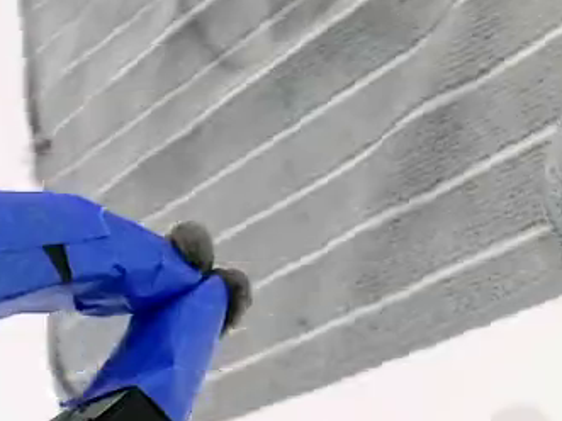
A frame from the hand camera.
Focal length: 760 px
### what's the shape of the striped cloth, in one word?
rectangular

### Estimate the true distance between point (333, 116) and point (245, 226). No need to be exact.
2 inches

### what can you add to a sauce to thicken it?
a cornstarch slurry

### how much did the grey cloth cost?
i can't tell its price from a photo.

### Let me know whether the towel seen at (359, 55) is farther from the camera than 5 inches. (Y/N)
Y

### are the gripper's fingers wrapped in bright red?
no, they're blue

